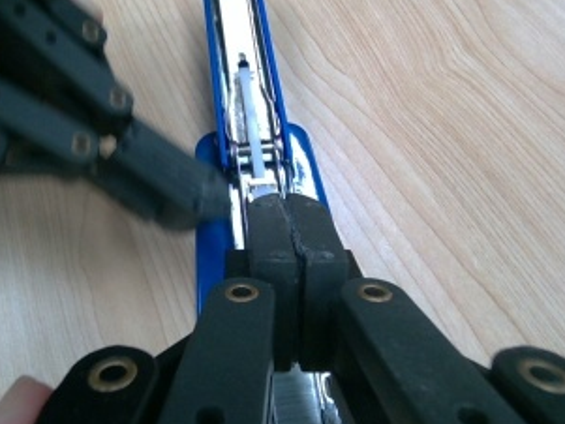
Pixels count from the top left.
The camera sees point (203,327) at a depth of 2.4 inches.
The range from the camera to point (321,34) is 8.3 inches.
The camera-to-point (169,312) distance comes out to 5.9 inches.
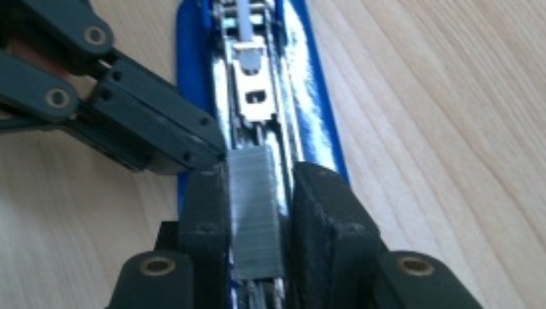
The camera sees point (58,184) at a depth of 5.8 inches.
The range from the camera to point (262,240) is 3.8 inches.
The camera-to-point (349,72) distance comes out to 6.5 inches.
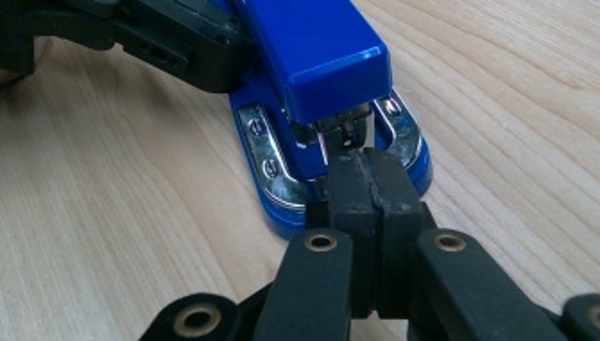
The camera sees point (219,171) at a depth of 5.7 inches.
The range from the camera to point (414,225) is 2.8 inches.
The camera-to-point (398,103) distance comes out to 4.7 inches.
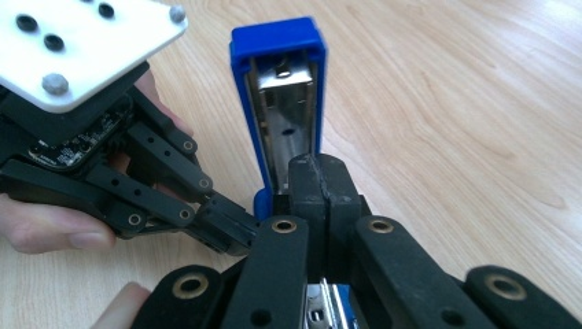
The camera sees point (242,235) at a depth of 6.1 inches.
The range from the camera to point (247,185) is 8.1 inches.
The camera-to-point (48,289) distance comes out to 6.9 inches.
